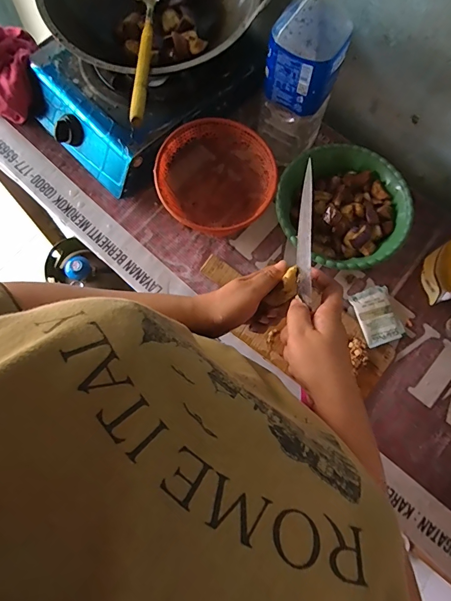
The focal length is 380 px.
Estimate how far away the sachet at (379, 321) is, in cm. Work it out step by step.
Opposite edges: (365, 289), (388, 343)
True size ≈ 10.0 cm
Size in pixels = √((388 − 365)² + (343 − 289)²) = 59 px
Distance = focal length × true size / size in pixels = 380 × 10.0 / 59 = 64.4 cm
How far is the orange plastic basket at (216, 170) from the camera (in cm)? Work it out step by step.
Opposite edges: (153, 177), (277, 177)
True size ≈ 21.2 cm
Size in pixels = 277 − 153 = 124 px
Distance = focal length × true size / size in pixels = 380 × 21.2 / 124 = 65.0 cm
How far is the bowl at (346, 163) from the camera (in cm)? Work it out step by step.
Opposite edges: (275, 207), (413, 207)
True size ≈ 23.6 cm
Size in pixels = 413 − 275 = 138 px
Distance = focal length × true size / size in pixels = 380 × 23.6 / 138 = 65.0 cm
